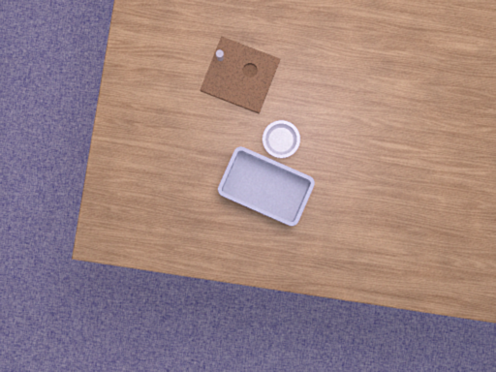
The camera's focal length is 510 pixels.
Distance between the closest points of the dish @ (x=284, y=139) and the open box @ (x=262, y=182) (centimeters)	0.9 centimetres
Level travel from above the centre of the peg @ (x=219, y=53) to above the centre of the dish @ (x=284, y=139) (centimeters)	17.0 centimetres
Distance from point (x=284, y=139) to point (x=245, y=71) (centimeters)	13.2 centimetres
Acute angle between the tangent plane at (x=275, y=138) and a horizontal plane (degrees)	0 degrees
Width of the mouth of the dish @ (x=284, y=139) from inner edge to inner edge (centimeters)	5.2 centimetres
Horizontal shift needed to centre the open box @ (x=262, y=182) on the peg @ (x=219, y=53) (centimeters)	22.8 centimetres
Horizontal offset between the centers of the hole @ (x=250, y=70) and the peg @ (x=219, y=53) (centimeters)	5.4 centimetres
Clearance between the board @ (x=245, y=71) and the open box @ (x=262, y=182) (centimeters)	6.6 centimetres
